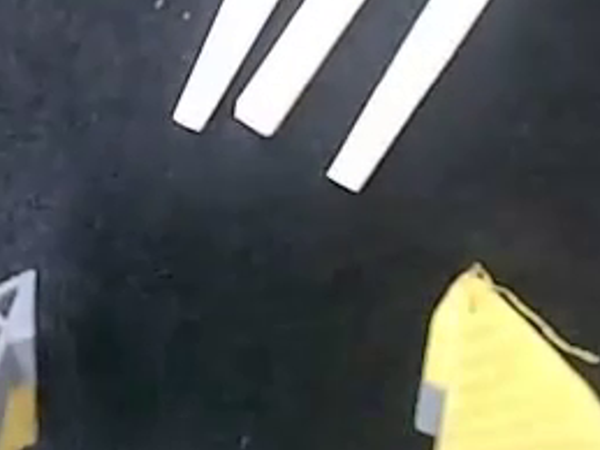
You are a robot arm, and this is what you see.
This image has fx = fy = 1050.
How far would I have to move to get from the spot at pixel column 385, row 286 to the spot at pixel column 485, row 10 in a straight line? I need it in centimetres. It comes to 3.7 cm.
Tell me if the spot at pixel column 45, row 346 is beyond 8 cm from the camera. yes
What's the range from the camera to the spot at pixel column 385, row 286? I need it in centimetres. It's about 14.0 cm away.
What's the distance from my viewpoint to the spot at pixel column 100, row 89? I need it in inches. Maybe 5.1 in.
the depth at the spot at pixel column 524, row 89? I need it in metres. It's 0.138 m away.
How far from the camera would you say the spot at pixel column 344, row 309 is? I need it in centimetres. Depth: 14.0 cm.
